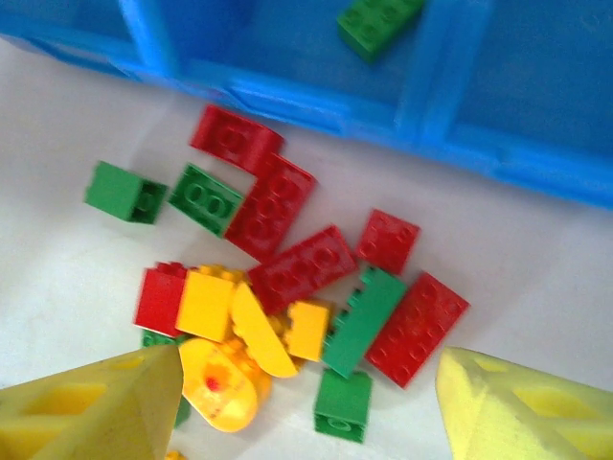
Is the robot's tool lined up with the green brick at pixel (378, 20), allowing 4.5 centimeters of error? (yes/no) no
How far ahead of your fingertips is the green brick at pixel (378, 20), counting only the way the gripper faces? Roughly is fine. About 8 inches, forward only.
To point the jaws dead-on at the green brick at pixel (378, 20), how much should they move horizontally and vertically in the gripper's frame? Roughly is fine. Shift 2 inches to the right and 3 inches up.
